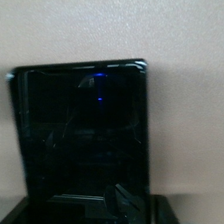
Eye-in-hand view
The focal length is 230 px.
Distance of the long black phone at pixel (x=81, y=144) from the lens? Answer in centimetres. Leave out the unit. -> 12.2
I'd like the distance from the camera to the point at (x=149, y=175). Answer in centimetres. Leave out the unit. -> 13.8
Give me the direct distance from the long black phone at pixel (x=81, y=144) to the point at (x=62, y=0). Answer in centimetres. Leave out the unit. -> 7.3
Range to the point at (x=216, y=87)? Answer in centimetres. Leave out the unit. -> 12.4
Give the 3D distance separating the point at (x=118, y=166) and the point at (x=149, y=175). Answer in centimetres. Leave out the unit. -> 2.6
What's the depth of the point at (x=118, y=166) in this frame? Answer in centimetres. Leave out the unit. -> 12.4
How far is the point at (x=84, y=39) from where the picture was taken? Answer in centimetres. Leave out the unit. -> 11.4
